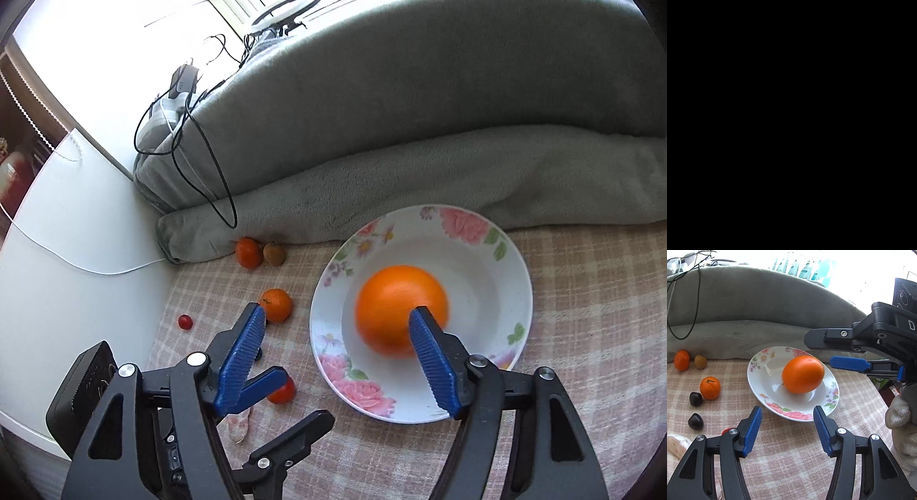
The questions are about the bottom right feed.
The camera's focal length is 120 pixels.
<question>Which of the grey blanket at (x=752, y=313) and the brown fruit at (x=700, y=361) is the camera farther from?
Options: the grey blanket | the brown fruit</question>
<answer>the grey blanket</answer>
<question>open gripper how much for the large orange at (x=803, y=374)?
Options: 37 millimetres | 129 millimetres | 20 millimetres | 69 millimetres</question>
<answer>69 millimetres</answer>
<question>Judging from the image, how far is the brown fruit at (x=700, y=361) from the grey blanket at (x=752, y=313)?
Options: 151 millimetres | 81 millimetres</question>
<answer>151 millimetres</answer>
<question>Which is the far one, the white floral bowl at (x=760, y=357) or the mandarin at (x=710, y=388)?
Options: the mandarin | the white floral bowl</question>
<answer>the white floral bowl</answer>
